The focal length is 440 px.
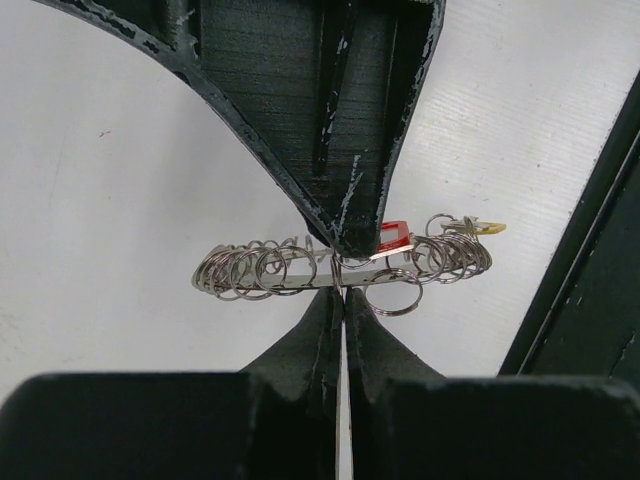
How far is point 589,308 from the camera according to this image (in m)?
0.353

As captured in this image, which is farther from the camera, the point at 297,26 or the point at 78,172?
the point at 78,172

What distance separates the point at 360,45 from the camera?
11.5cm

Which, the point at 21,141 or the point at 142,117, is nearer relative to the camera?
the point at 142,117

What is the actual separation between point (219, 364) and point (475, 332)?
244 millimetres

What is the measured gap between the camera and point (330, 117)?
0.397 ft

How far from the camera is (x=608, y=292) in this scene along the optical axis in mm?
347

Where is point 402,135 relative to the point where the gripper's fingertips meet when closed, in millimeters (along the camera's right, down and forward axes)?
(15, -49, -26)

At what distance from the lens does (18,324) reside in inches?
18.27

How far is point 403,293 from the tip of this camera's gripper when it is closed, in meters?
0.243

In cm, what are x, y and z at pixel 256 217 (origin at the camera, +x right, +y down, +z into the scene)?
(-5.6, -2.0, 39.6)

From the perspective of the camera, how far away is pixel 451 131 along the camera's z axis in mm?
351

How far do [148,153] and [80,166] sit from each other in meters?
0.071

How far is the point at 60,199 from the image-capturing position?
43.1 cm

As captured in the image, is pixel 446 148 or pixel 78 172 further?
pixel 78 172

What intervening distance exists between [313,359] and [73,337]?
45.2 centimetres

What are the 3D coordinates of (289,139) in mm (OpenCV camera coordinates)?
(-8, -28, 123)

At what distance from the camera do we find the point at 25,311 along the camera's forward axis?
0.460m

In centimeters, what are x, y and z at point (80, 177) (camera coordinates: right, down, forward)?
(-22.5, -5.9, 42.3)

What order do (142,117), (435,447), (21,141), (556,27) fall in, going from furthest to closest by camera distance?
(21,141) > (142,117) > (556,27) > (435,447)

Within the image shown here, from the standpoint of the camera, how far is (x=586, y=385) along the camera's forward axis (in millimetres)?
32

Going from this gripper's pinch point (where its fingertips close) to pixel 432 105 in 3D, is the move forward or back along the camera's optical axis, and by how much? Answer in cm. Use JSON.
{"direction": "forward", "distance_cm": 20.2}

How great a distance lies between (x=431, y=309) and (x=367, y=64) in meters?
0.296

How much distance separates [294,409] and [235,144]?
36.6 cm

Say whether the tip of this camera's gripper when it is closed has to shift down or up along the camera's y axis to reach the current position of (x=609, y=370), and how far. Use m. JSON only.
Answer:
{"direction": "down", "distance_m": 0.094}

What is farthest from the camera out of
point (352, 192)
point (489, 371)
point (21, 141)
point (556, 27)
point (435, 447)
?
point (21, 141)

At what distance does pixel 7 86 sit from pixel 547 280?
20.46 inches
